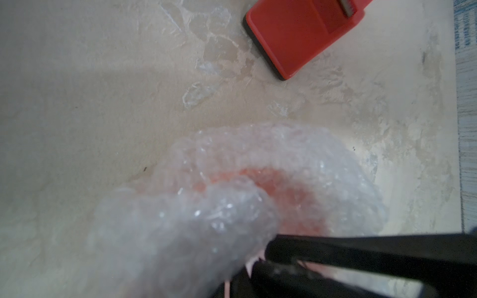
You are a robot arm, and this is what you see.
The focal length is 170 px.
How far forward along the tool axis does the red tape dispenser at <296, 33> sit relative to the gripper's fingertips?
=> 0.089 m
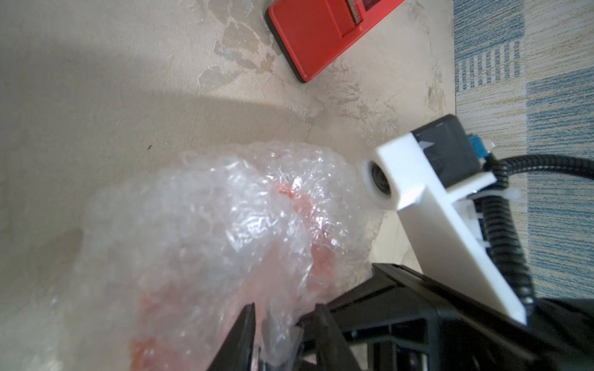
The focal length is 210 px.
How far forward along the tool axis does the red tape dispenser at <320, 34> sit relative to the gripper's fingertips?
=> 0.121 m
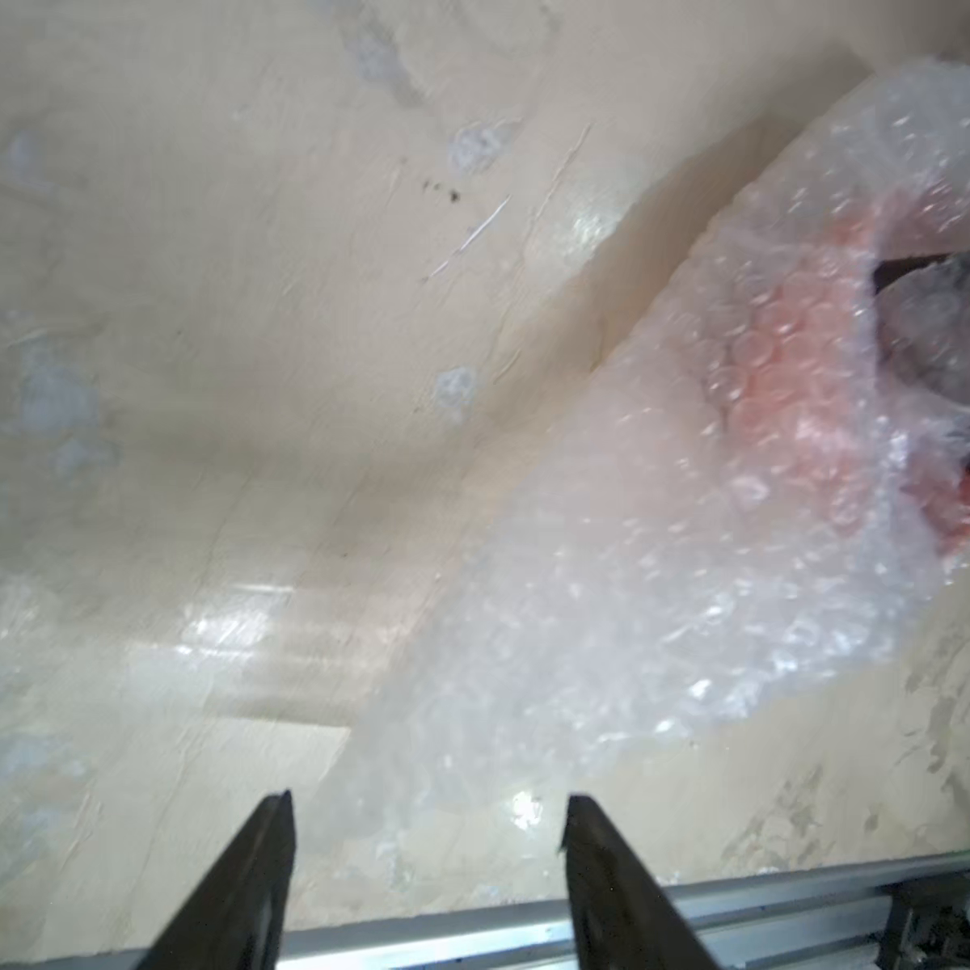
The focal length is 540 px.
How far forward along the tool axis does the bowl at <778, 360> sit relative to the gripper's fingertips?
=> 0.086 m
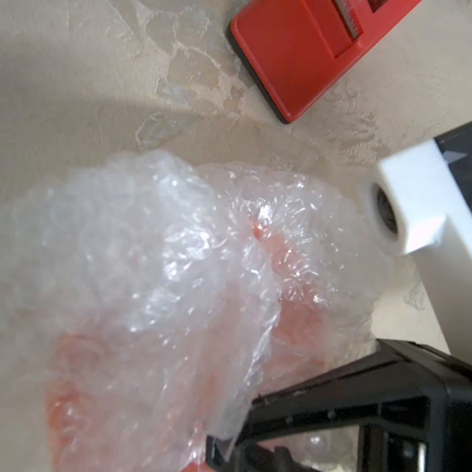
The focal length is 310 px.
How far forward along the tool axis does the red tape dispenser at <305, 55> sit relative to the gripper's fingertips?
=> 0.131 m
